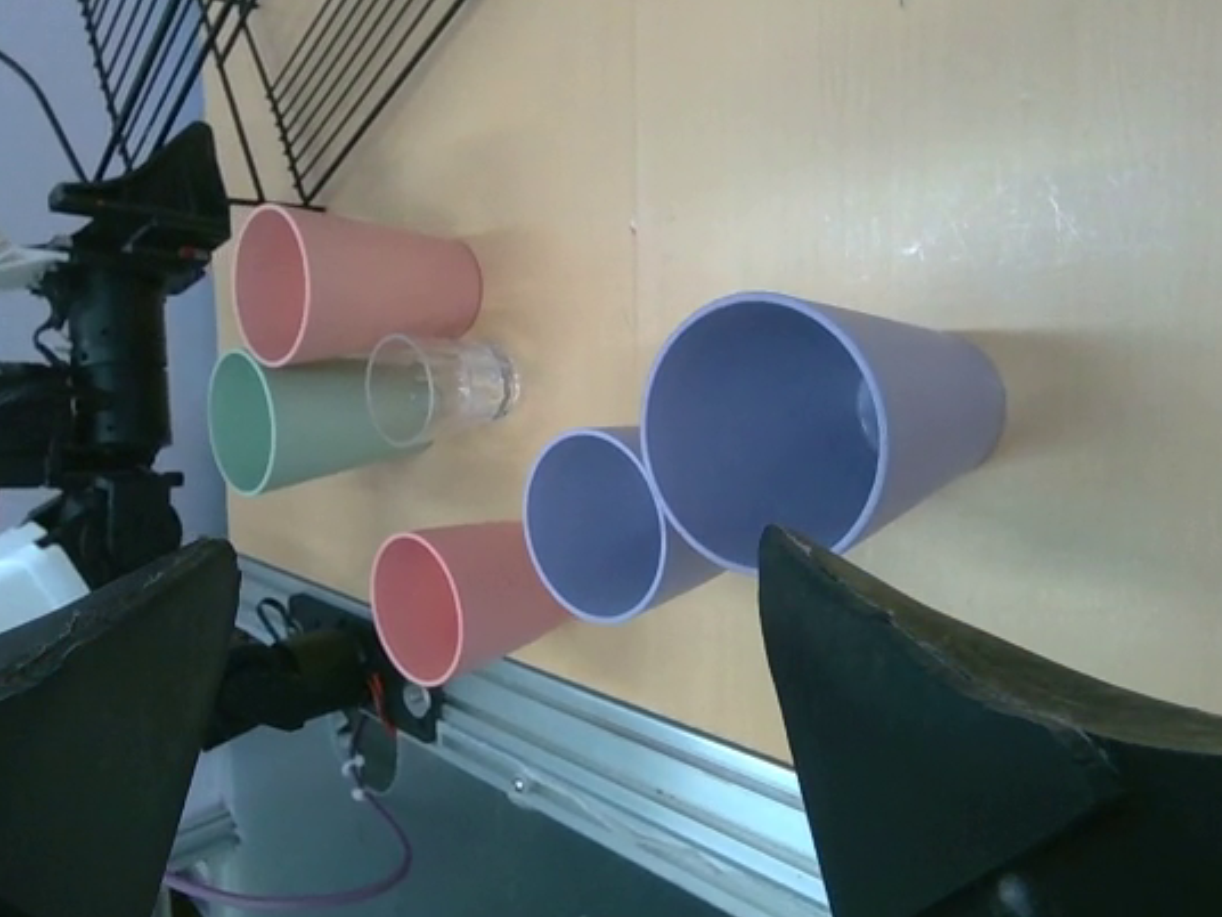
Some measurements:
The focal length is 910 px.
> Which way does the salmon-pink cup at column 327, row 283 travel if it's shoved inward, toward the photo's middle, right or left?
Right.
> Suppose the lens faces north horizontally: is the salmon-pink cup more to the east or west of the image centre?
West.
